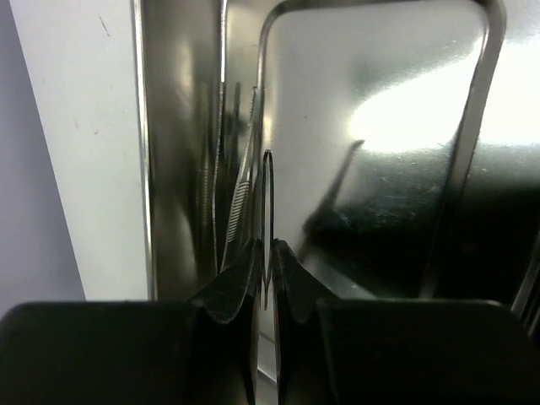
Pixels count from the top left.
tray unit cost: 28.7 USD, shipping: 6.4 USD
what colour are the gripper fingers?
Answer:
The gripper fingers are black.
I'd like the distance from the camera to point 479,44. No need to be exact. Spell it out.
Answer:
ten centimetres
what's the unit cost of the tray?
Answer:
The tray unit cost is 28.7 USD.
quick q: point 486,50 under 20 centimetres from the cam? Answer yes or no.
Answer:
yes
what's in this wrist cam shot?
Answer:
A dark two-fingered gripper is over shiny metal trays, with thin metal tweezer-like instruments near its fingertips.
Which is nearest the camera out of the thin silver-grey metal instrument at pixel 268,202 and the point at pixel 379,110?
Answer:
the point at pixel 379,110
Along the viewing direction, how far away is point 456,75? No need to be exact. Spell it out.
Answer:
ten centimetres
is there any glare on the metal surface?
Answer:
Yes, there's bright glare.
